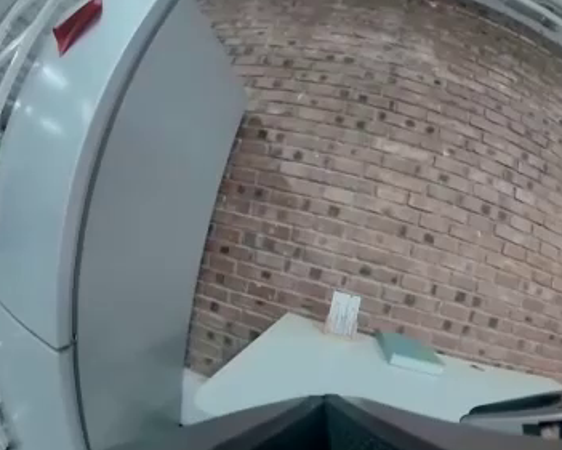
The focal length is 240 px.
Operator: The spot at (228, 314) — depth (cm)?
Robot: 92.2 centimetres
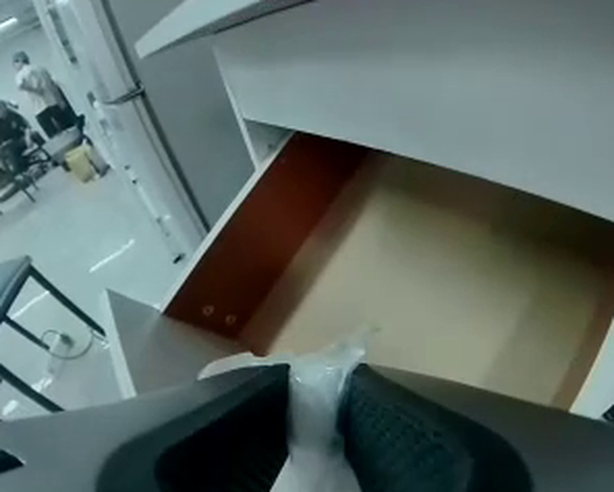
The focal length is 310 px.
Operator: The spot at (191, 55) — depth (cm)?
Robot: 52.3 centimetres
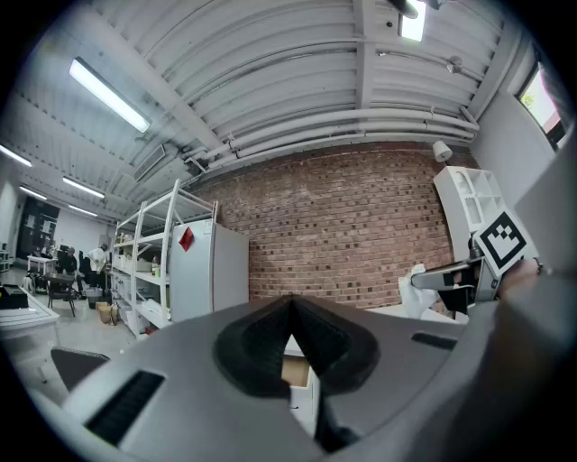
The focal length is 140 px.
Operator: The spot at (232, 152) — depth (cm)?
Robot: 158.9 centimetres
